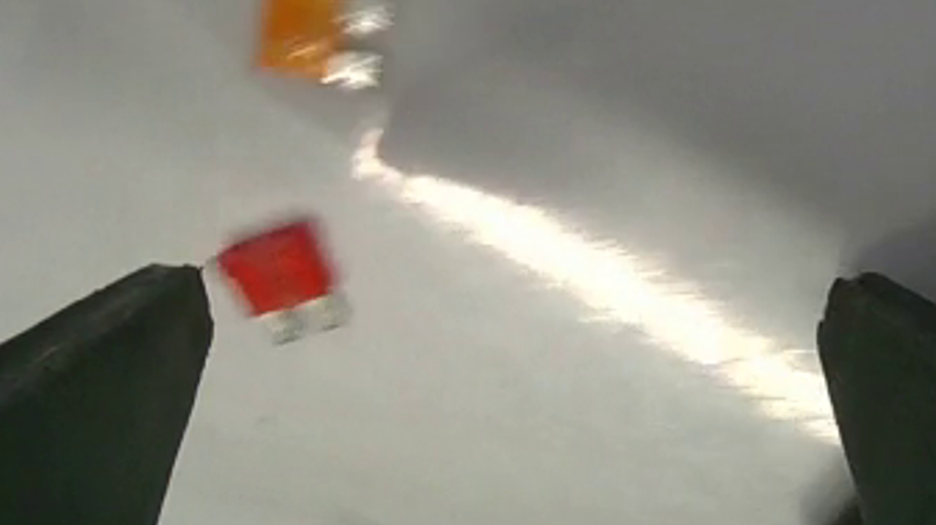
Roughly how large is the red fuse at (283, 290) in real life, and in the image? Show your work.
Physical span ≈ 1.9 cm
Opposite edges: (263, 234), (299, 333)
Apparent span = sqrt((299 - 263)^2 + (333 - 234)^2) = 105 px
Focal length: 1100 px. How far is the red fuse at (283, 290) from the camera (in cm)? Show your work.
Depth = focal length * physical span / apparent span = 1100 * 1.9 / 105 = 19.9 cm
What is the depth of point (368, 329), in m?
0.183
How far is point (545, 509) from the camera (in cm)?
18.4
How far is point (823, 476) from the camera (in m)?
0.164
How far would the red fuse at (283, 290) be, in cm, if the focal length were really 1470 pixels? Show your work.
Depth = focal length * physical span / apparent span = 1470 * 1.9 / 105 = 26.6 cm
